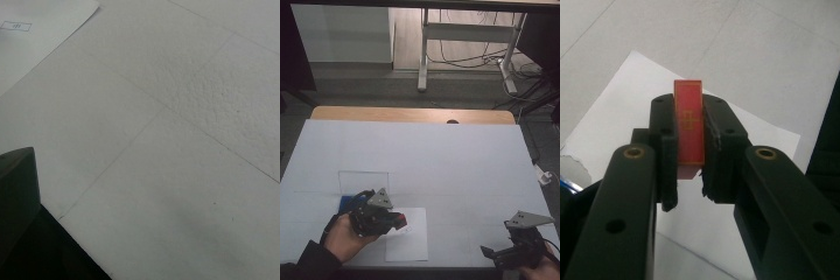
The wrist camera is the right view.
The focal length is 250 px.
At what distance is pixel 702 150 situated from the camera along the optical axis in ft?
0.343

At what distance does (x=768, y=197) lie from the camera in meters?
0.067

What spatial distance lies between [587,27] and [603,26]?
0.043 feet

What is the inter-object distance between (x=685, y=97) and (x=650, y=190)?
2.23 inches

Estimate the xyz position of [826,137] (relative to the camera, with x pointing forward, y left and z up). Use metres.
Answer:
(0.247, -0.115, 0.003)

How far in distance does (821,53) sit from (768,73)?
62 mm

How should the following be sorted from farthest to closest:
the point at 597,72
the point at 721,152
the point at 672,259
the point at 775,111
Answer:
the point at 775,111 > the point at 597,72 > the point at 672,259 > the point at 721,152

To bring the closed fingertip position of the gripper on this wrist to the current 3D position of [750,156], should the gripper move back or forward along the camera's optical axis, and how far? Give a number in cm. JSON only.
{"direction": "back", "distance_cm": 2.6}

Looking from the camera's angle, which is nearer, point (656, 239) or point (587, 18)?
point (656, 239)

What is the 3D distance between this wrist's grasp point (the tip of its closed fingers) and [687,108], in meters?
0.009

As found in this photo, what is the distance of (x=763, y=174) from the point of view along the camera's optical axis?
0.240 ft

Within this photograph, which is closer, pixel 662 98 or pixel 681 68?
pixel 662 98

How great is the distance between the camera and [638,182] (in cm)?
6.6

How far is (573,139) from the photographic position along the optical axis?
162mm

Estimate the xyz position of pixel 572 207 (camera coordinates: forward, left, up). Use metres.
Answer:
(0.061, 0.032, -0.017)

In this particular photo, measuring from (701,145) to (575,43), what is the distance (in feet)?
0.493

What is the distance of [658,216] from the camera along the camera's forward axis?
0.517 ft

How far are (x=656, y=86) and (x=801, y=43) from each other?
141 mm

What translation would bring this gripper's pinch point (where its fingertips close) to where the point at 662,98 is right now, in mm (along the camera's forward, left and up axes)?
(7, 9, 14)

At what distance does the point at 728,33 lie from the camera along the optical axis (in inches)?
8.87

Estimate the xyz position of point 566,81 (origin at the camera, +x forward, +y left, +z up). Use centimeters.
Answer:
(17.5, 9.8, 4.3)

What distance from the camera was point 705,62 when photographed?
20.9 centimetres

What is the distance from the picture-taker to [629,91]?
0.184m

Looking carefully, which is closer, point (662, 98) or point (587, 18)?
point (662, 98)

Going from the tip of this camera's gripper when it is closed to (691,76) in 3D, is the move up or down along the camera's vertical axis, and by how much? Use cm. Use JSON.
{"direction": "up", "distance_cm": 4.6}

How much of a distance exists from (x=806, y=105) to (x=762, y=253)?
0.168m

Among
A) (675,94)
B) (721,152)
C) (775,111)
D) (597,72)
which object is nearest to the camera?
(721,152)
